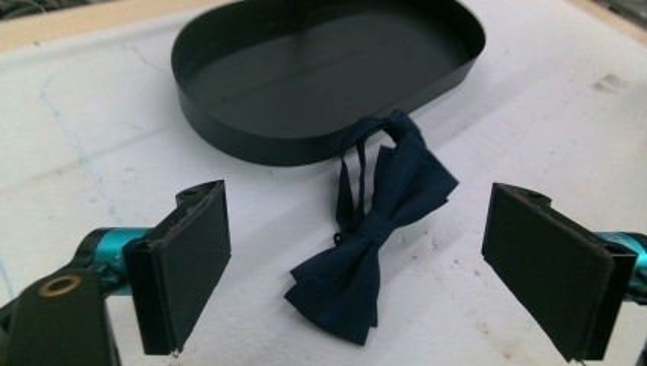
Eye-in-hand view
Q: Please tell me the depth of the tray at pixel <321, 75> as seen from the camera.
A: around 28.5 centimeters
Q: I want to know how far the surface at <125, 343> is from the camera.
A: around 15.5 centimeters
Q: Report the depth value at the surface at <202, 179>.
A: around 21.0 centimeters
